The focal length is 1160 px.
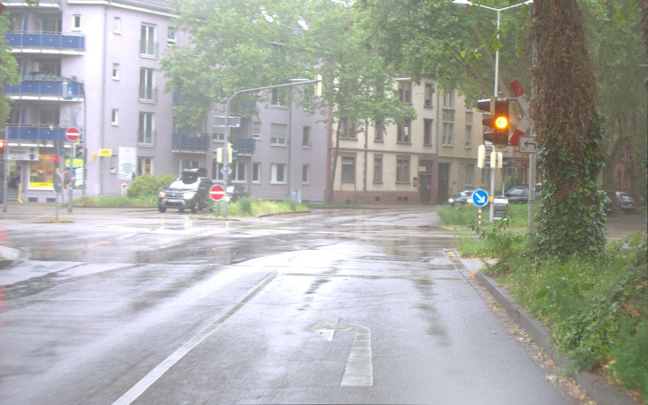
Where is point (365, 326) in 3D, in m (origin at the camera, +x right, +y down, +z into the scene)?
(0.47, 1.38, 12.49)

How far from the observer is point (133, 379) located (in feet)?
29.6

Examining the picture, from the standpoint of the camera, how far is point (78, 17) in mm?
69059

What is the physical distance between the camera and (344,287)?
17.0 meters

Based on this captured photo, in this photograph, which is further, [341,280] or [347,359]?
[341,280]

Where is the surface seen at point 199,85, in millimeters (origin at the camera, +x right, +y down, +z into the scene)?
(-7120, -6500, 67200)

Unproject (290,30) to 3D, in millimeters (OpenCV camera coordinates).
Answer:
(-1961, -10253, 71142)

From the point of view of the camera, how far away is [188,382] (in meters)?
8.96

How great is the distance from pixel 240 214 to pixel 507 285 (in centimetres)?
3456

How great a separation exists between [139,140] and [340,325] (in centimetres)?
5954

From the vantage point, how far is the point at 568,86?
17408 mm

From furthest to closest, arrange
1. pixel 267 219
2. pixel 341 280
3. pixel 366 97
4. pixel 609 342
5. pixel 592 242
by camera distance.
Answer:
pixel 366 97 > pixel 267 219 > pixel 341 280 > pixel 592 242 > pixel 609 342

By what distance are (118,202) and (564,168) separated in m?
45.8

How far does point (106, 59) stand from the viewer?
68.9 meters

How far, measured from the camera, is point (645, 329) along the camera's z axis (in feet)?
29.4

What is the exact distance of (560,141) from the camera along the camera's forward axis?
1746cm

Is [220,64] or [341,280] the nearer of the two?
[341,280]

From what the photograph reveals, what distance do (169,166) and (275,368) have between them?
6436 cm

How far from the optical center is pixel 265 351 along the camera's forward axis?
419 inches

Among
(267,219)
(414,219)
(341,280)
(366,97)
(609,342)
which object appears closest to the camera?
(609,342)

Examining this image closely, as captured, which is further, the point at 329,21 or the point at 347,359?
the point at 329,21

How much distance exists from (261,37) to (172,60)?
5.50m

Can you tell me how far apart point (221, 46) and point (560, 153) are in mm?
52155
